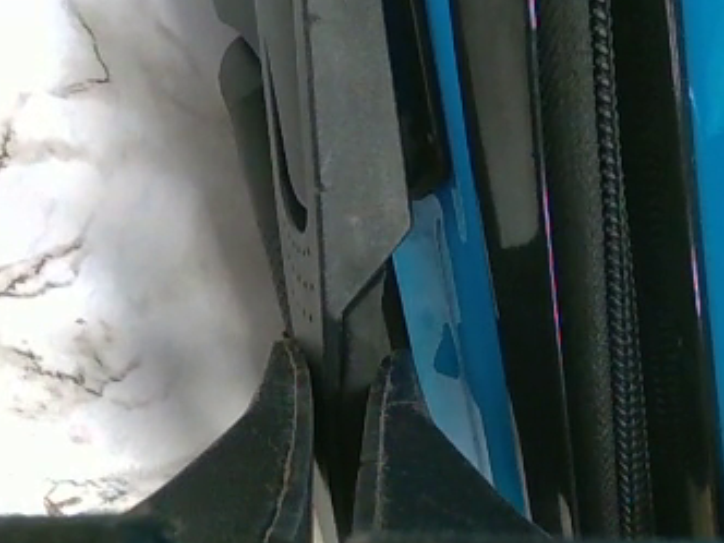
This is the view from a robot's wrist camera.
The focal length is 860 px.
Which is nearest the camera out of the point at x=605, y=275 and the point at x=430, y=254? the point at x=605, y=275
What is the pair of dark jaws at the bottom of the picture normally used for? Gripping and holding things
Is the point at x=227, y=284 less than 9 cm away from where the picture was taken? no
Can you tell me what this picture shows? A close-up of dark gripper jaws near a grey and black object with angled edges, with bright blue and black strips on the right and a white, dark-veined surface on the left.
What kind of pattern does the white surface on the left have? Marble-like dark veins
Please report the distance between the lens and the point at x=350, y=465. 9.4 cm
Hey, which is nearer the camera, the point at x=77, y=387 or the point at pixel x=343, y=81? the point at pixel x=343, y=81
